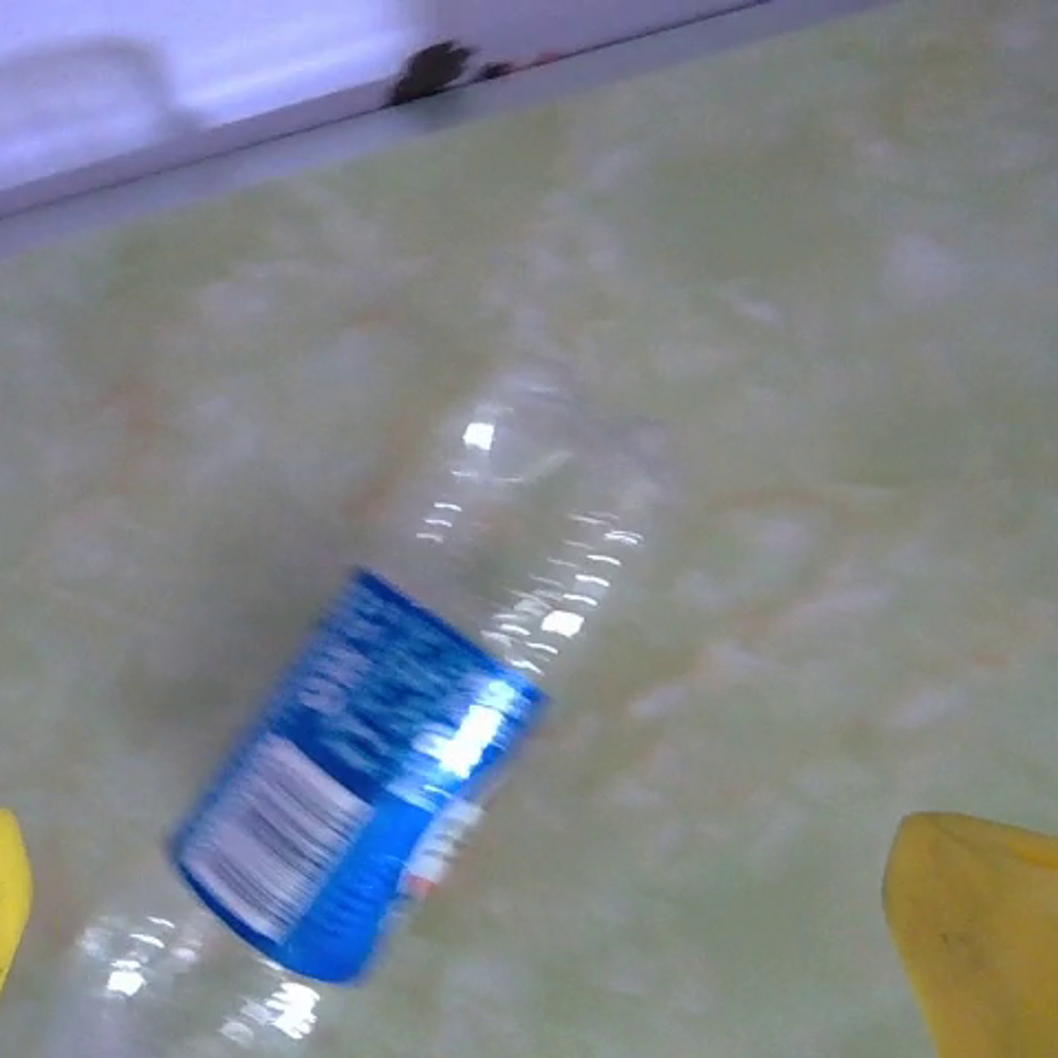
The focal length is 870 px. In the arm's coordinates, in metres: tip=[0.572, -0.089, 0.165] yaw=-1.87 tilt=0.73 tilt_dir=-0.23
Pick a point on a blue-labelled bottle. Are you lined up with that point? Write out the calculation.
Blue-labelled bottle: at (338, 810)
Spot straight below the gripper: (481, 759)
Offset right in the picture ≈ -0.029 m
Offset up in the picture ≈ -0.011 m
Picture right, in the arm's axes = (cos(yaw), sin(yaw)) = (cos(-1.87), sin(-1.87)) = (-0.295, -0.956)
Picture up, in the arm's axes = (-sin(yaw), cos(yaw)) = (0.956, -0.295)
Move = offset right * picture right + offset up * picture up = -0.029 * (-0.295, -0.956) + (-0.011) * (0.956, -0.295) = (-0.002, 0.031) m
Goal = tip + move = (0.572, -0.089) + (-0.002, 0.031) = (0.570, -0.058) m
Distance to move = sqrt((-0.002)^2 + 0.031^2) = 0.031 m
Lined up (within 0.02 m)? 0.031 >= 0.02, so no
